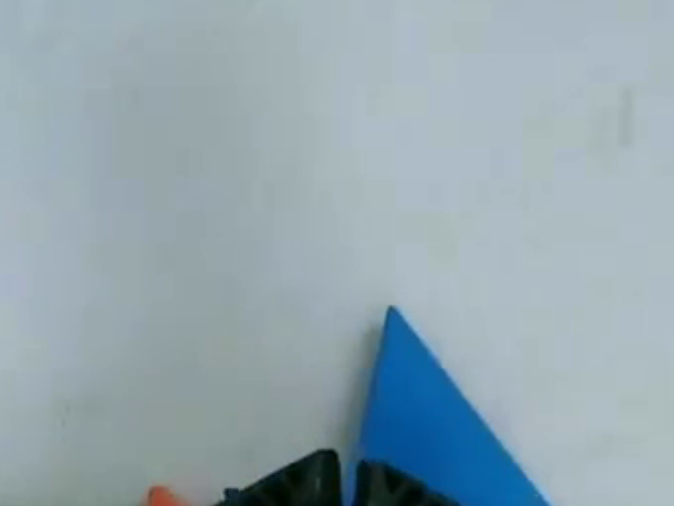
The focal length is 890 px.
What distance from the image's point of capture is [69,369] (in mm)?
153

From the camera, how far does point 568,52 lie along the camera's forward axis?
0.515 ft

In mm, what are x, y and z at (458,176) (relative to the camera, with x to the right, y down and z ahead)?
(21, -13, 152)

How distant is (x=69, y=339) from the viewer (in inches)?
6.11

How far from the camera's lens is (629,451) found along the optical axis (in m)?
0.130

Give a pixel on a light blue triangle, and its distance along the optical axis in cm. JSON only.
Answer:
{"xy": [444, 445], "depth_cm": 13.5}

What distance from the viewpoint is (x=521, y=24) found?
16.1 cm

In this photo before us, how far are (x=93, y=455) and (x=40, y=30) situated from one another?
85mm

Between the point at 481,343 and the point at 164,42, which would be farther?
the point at 164,42

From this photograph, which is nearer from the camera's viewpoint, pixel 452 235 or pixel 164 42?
pixel 452 235

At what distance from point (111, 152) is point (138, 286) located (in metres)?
0.027

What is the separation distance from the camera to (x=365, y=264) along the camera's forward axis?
5.89 inches

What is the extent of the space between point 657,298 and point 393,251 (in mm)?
43

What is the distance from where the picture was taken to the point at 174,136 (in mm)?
166

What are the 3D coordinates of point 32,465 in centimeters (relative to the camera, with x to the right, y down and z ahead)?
(-5.0, 3.5, 14.8)

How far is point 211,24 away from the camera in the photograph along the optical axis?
17.3cm
